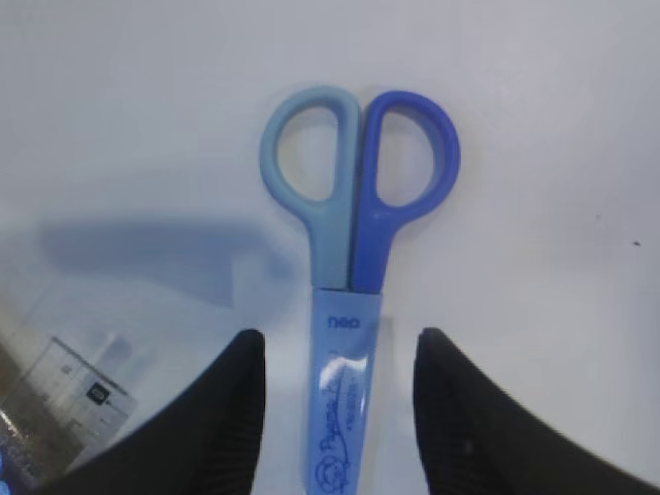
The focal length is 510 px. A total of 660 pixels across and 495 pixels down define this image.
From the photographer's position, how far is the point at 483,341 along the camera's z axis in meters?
0.15

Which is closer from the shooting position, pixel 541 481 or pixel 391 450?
pixel 541 481

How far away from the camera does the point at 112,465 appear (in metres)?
0.07

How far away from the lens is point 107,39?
139 mm

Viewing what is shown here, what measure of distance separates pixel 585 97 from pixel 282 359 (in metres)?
0.11

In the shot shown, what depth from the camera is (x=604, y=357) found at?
0.15 m

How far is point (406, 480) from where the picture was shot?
155 millimetres

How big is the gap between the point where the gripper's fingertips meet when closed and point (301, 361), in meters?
0.03

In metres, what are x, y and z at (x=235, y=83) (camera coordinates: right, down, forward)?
(-0.026, -0.040, 0.140)

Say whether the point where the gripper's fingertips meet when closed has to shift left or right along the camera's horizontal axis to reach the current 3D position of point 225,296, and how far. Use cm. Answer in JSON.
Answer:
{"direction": "left", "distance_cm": 3.3}

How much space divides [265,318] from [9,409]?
0.07 metres

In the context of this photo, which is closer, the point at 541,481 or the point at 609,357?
the point at 541,481

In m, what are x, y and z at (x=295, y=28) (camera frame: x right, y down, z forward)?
(-0.009, -0.054, 0.137)

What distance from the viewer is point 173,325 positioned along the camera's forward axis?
0.15m

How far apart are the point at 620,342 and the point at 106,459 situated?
0.14 m

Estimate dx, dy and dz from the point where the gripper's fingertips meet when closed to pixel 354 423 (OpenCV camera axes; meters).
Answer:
(0.004, 0.019, 0.025)

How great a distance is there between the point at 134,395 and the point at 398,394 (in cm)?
7.9

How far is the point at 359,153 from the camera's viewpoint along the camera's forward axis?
13.9cm

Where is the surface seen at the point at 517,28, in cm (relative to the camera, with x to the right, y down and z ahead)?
(5.0, -5.4, 13.7)

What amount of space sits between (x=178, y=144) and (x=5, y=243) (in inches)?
2.29

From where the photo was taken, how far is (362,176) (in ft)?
0.45

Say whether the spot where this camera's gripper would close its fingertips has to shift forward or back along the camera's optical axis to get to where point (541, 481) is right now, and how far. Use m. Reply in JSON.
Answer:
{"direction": "back", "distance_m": 0.056}

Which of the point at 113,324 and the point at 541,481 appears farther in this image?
the point at 113,324

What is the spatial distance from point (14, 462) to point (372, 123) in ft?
0.45

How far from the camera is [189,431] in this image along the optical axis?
7.6 cm
